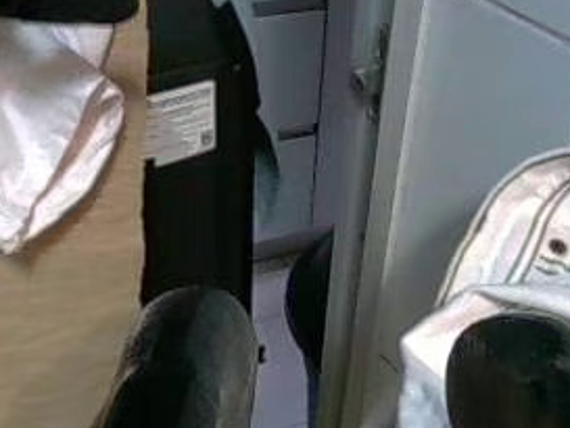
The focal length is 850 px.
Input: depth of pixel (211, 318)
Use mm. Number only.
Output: 95
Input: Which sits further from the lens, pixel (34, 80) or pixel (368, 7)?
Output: pixel (368, 7)
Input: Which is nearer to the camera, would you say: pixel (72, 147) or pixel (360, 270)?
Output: pixel (72, 147)
